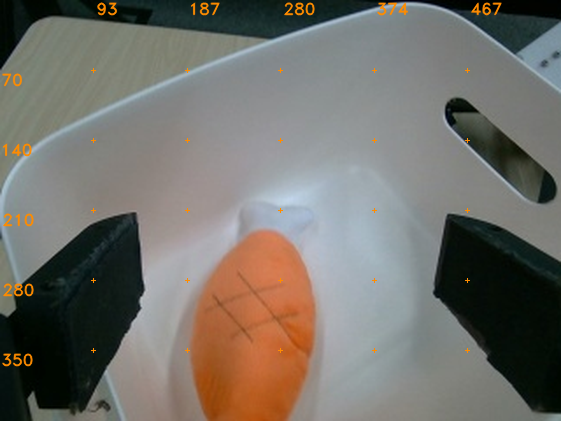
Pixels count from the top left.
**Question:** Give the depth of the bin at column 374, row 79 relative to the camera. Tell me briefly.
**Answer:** Roughly 263 mm.

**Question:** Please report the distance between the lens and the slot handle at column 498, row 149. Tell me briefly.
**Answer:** Somewhere near 332 mm.

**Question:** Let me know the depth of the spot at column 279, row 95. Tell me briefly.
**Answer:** Approximately 235 mm.

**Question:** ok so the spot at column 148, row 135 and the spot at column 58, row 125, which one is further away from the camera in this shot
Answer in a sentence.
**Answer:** The spot at column 58, row 125 lies farther out.

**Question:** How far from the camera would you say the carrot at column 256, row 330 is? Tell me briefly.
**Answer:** 212 mm or so.

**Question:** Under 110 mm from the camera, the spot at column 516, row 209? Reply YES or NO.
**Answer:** NO

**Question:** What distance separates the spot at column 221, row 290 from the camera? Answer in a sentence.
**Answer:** It's roughly 232 mm from the lens.

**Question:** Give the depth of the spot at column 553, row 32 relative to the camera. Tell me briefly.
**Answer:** Around 245 mm.

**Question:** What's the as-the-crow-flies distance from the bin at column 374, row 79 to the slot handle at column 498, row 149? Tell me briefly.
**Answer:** ~144 mm

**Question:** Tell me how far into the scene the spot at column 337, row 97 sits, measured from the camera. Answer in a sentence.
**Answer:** It's 266 mm away.

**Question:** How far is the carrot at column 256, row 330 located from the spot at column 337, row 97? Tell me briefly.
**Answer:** Best guess: 163 mm.

